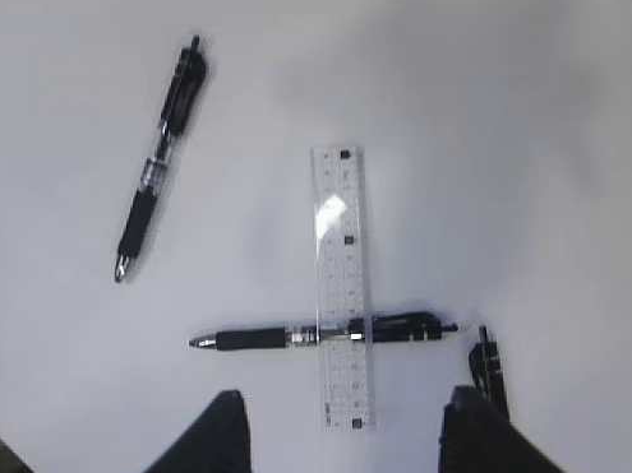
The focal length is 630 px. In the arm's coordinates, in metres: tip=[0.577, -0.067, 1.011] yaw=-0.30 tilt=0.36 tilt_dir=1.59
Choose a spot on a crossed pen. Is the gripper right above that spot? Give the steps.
Crossed pen: at (319, 334)
Where the gripper would land: (382, 286)
Error right in the image ≈ -0.034 m
Error up in the image ≈ -0.025 m
Image right, in the arm's axes = (cos(yaw), sin(yaw)) = (cos(-0.30), sin(-0.30)) = (0.955, -0.296)
Image up, in the arm's axes = (-sin(yaw), cos(yaw)) = (0.296, 0.955)
Move = error right × image right + error up × image up = -0.034 × (0.955, -0.296) + (-0.025) × (0.296, 0.955) = (-0.040, -0.014) m
New position = tip + move = (0.577, -0.067) + (-0.040, -0.014) = (0.537, -0.081) m
Distance to move = √((-0.040)² + (-0.014)²) = 0.042 m
Lined up (within 0.02 m)? 0.042 ≥ 0.02, so no
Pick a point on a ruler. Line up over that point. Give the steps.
Ruler: at (342, 287)
Where the gripper would land: (382, 286)
Error right in the image ≈ -0.022 m
Error up in the image ≈ 0.000 m
Image right, in the arm's axes = (cos(yaw), sin(yaw)) = (cos(-0.30), sin(-0.30)) = (0.955, -0.296)
Image up, in the arm's axes = (-sin(yaw), cos(yaw)) = (0.296, 0.955)
Move = error right × image right + error up × image up = -0.022 × (0.955, -0.296) + 0.000 × (0.296, 0.955) = (-0.021, 0.007) m
New position = tip + move = (0.577, -0.067) + (-0.021, 0.007) = (0.556, -0.060) m
Distance to move = √((-0.021)² + 0.007²) = 0.022 m
Lined up before the move (within 0.02 m)? 0.022 ≥ 0.02, so no
